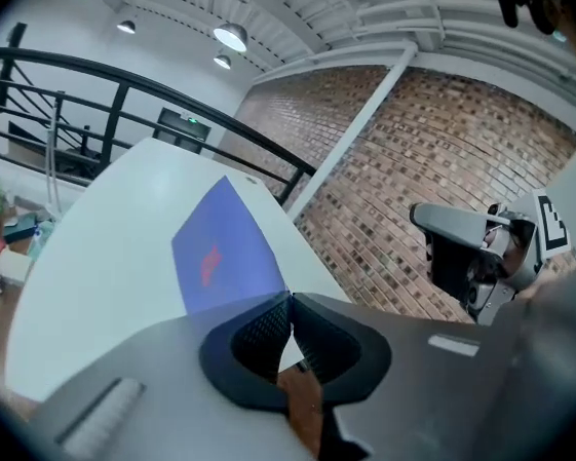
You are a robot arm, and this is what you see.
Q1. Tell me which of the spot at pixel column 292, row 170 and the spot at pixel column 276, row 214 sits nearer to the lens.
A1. the spot at pixel column 276, row 214

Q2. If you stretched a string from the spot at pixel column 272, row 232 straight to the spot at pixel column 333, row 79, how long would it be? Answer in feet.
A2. 7.5 feet

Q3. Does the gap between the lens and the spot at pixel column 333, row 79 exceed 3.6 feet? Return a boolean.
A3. true

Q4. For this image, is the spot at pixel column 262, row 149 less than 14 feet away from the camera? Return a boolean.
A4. true

